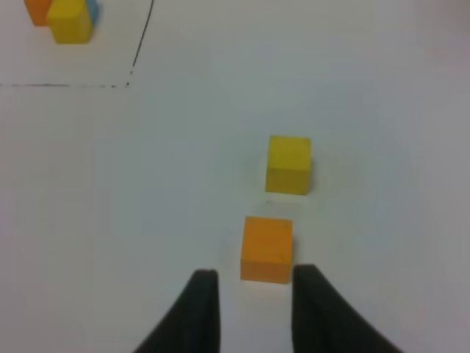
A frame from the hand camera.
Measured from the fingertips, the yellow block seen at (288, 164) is 11.8 in away.
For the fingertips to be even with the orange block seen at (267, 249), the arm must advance 8.3 in.
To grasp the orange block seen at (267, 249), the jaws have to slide right.
